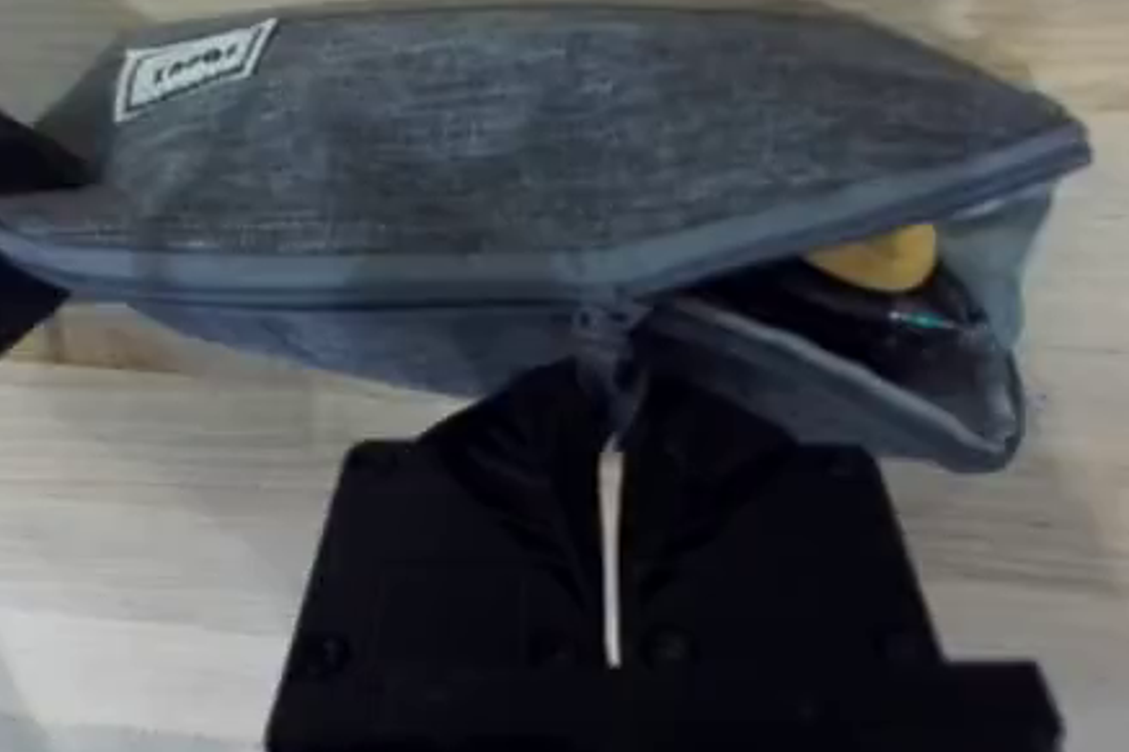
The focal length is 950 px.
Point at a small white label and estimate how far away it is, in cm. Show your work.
Position in the image: (174, 68)
Opposite edges: (116, 89), (270, 34)
Size in the image = √((270 − 116)² + (89 − 34)²) = 164 px
Real size ≈ 3.7 cm
Depth = focal length × real size / size in the image = 950 × 3.7 / 164 = 21.4 cm
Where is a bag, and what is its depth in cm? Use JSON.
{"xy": [440, 195], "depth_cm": 19.7}
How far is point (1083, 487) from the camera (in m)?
0.262
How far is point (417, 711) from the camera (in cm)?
9.6
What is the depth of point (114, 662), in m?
0.318
